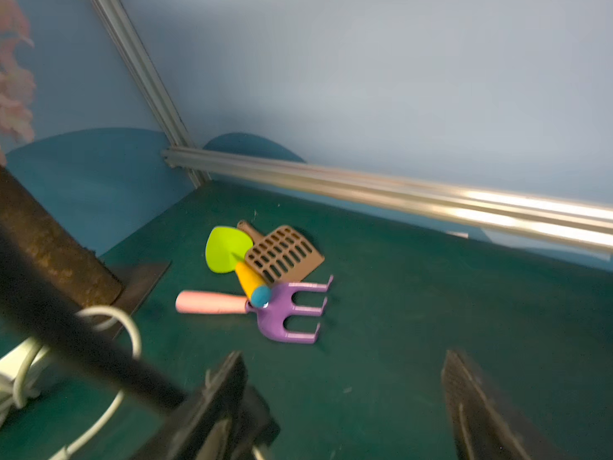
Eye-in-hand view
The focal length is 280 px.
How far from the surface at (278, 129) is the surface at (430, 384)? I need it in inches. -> 16.3
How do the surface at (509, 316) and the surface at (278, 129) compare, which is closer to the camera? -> surface at (509, 316)
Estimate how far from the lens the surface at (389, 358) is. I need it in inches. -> 11.1
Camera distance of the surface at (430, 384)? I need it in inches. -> 10.0
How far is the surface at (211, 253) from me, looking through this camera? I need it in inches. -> 19.0
